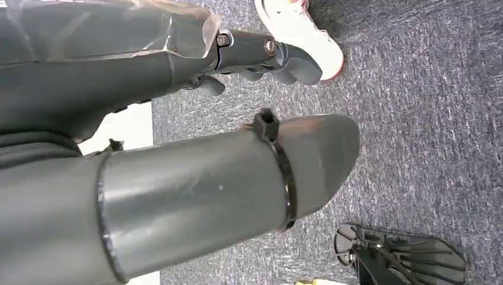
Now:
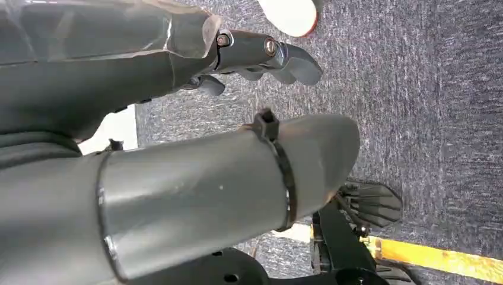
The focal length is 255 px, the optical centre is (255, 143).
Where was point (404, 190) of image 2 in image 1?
[465, 246]
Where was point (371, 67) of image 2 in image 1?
[409, 109]
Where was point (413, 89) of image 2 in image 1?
[461, 131]
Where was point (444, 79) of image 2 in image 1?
[498, 119]
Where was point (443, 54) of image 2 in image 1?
[492, 93]
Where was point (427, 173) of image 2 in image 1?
[492, 225]
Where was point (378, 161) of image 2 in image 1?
[428, 210]
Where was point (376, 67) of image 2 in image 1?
[414, 109]
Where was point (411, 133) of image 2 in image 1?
[465, 179]
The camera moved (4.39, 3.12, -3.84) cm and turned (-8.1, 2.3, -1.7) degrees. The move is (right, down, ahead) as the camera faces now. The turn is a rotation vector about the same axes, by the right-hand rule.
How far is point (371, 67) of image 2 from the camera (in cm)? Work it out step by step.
Match in image 1: (409, 109)
Lens distortion: small
Without the rotation = (409, 109) rotated by (8.1, -2.3, 1.7) degrees = (401, 77)
Disparity in x = 401 - 371 = 30 px
Pixels from centre = 401 - 255 = 146 px
Depth = (focal length * move right - pixels from centre * move ahead) / disparity = (255 * 4.39 - 146 * (-3.84)) / 30 = (1119.45 - (-560.64)) / 30 = 1680.09 / 30 = 56.0 cm
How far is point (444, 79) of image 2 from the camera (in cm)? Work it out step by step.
Match in image 1: (498, 119)
Lens distortion: small
Without the rotation = (498, 119) rotated by (8.1, -2.3, 1.7) degrees = (485, 91)
Disparity in x = 485 - 444 = 41 px
Pixels from centre = 485 - 255 = 230 px
Depth = (focal length * move right - pixels from centre * move ahead) / disparity = (255 * 4.39 - 230 * (-3.84)) / 41 = (1119.45 - (-883.2)) / 41 = 2002.65 / 41 = 48.8 cm
